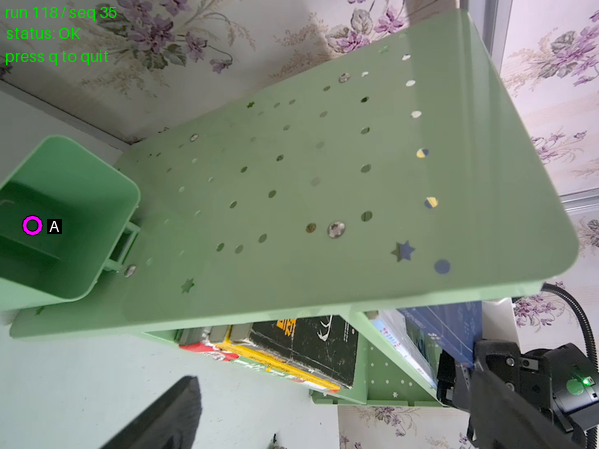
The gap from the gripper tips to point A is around 28.3 cm.
